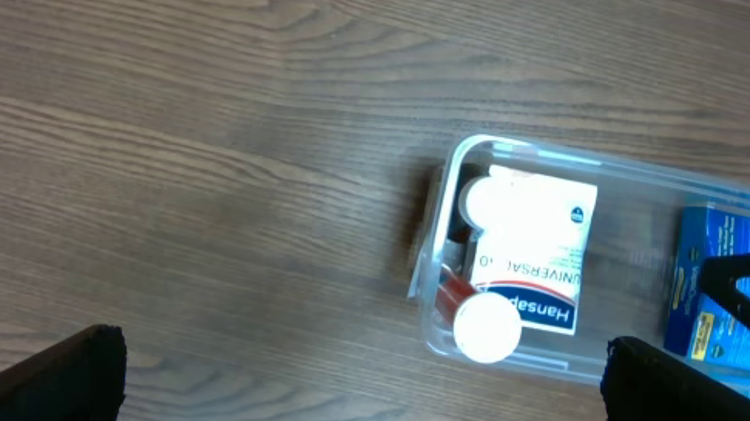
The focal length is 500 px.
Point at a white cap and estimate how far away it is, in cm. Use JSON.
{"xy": [486, 316], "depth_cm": 24.5}
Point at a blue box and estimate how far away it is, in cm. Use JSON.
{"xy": [709, 336], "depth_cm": 35.9}
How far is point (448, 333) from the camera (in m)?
0.29
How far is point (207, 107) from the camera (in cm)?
37.9
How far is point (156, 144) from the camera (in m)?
0.37
